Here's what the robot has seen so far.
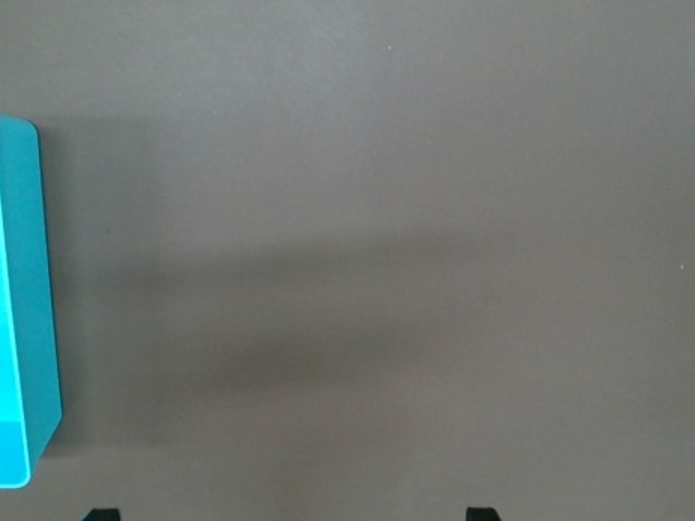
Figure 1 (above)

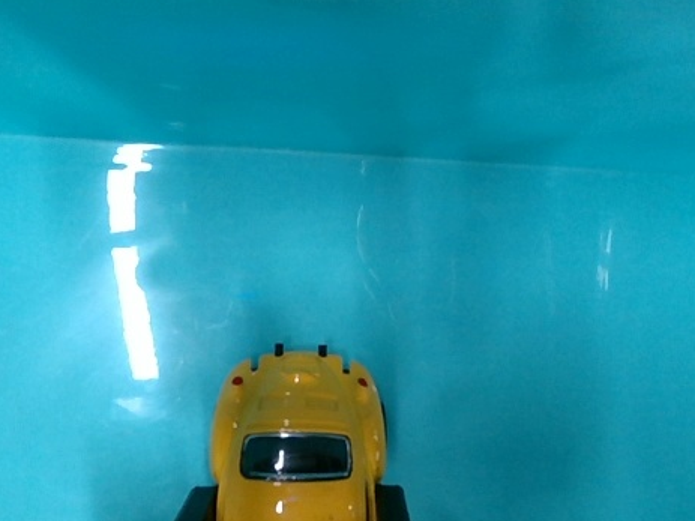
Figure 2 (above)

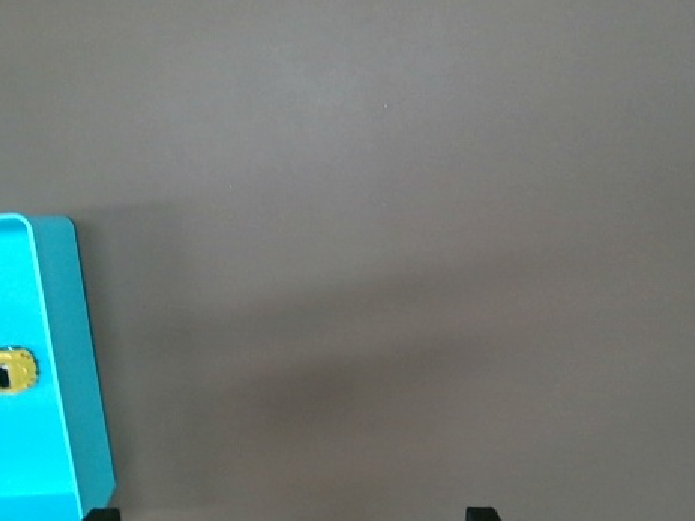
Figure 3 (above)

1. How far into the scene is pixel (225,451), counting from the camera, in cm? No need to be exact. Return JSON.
{"estimate_cm": 56}
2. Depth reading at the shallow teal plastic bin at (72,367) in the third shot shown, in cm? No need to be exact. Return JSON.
{"estimate_cm": 47}
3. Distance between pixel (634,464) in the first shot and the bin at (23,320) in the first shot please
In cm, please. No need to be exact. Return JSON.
{"estimate_cm": 60}
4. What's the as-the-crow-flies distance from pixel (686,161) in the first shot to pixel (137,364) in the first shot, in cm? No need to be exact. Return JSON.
{"estimate_cm": 52}
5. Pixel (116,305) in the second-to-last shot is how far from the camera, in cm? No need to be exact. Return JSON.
{"estimate_cm": 17}
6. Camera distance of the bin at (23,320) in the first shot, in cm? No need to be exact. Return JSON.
{"estimate_cm": 43}
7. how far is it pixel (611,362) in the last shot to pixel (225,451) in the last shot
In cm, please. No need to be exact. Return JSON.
{"estimate_cm": 38}
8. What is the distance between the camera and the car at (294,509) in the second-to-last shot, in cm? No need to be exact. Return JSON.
{"estimate_cm": 13}
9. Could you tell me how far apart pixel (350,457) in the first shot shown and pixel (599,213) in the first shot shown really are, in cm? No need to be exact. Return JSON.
{"estimate_cm": 33}
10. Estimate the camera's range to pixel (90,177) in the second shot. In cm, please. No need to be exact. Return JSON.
{"estimate_cm": 17}
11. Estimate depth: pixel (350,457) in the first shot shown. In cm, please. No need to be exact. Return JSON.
{"estimate_cm": 57}
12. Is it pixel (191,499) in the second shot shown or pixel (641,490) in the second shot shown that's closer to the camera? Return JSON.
{"estimate": "pixel (191,499) in the second shot shown"}
